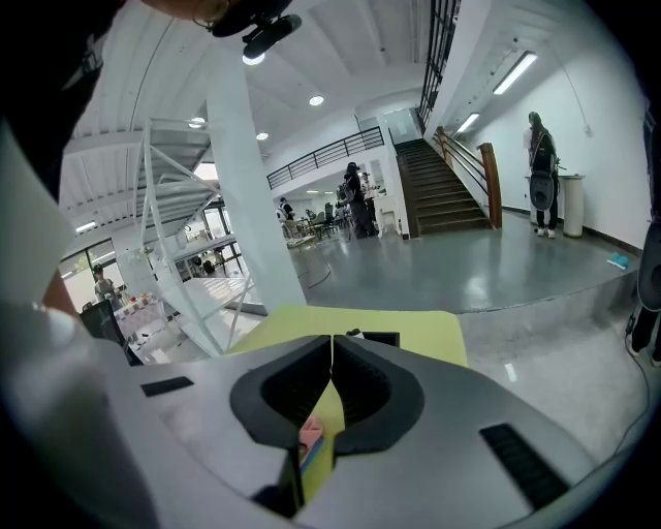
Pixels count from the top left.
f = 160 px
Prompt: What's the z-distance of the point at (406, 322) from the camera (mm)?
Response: approx. 361 millimeters

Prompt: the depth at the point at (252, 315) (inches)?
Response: approx. 59.3 inches

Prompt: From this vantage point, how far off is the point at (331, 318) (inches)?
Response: approx. 18.3 inches

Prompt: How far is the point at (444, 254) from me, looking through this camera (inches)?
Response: approx. 61.1 inches

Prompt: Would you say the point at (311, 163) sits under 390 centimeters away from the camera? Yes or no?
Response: no

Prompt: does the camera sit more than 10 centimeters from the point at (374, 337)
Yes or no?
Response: yes

